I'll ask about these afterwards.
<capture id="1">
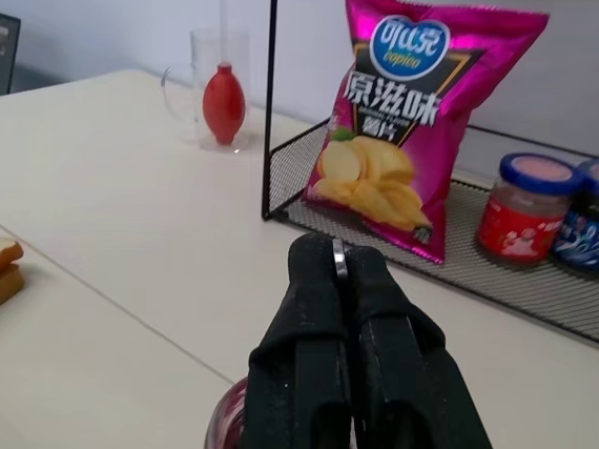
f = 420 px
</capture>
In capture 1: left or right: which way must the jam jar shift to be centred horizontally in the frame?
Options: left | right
left
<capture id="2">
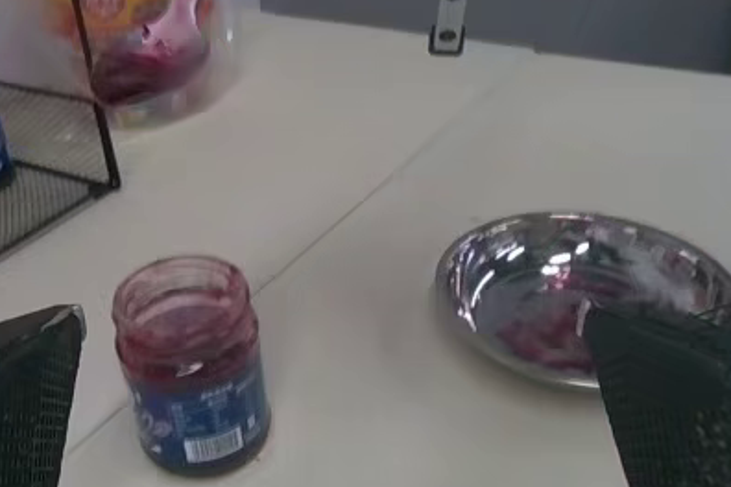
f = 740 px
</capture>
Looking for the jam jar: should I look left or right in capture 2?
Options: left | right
left
